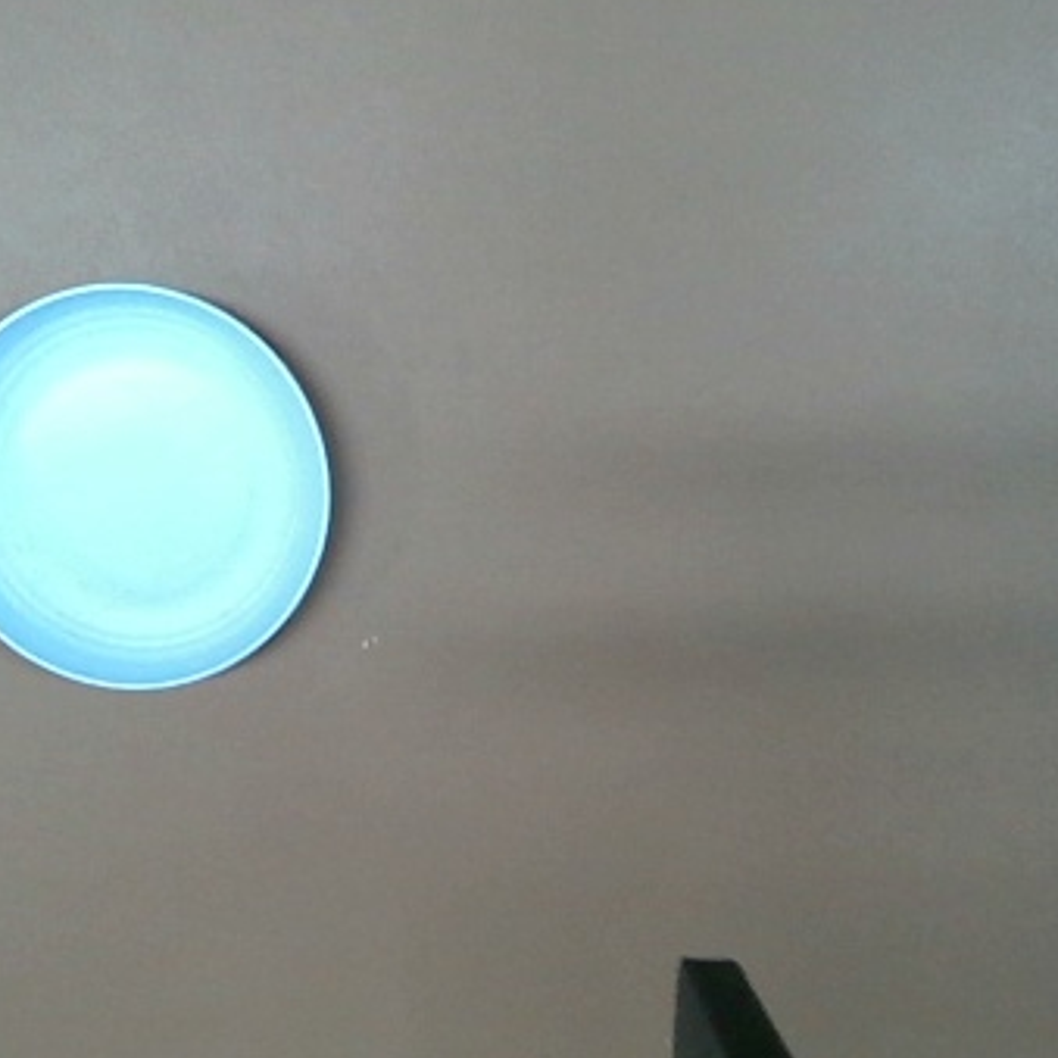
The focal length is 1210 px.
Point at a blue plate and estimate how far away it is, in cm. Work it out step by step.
Location: (126, 472)
Endpoints: (127, 285), (127, 688)
Size in pixels = 688 - 285 = 403 px
Real size ≈ 19.9 cm
Depth = focal length * real size / size in pixels = 1210 * 19.9 / 403 = 59.7 cm
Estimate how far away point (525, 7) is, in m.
0.56
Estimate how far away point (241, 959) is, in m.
0.66
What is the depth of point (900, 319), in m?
0.58
